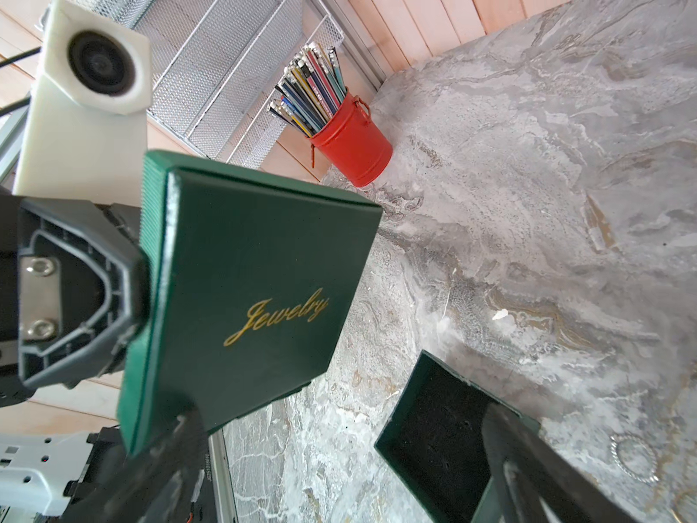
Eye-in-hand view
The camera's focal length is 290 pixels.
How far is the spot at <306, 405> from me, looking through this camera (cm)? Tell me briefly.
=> The z-distance from the camera to the spot at <306, 405> is 35 cm.
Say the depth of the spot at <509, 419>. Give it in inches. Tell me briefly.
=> Looking through the camera, the spot at <509, 419> is about 3 in away.
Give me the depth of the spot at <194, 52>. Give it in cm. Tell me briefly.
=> The spot at <194, 52> lies at roughly 47 cm from the camera.
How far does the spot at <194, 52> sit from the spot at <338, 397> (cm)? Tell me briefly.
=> The distance separating the spot at <338, 397> and the spot at <194, 52> is roughly 54 cm.
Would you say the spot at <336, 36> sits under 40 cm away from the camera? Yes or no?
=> no
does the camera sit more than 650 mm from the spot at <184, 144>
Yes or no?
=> no
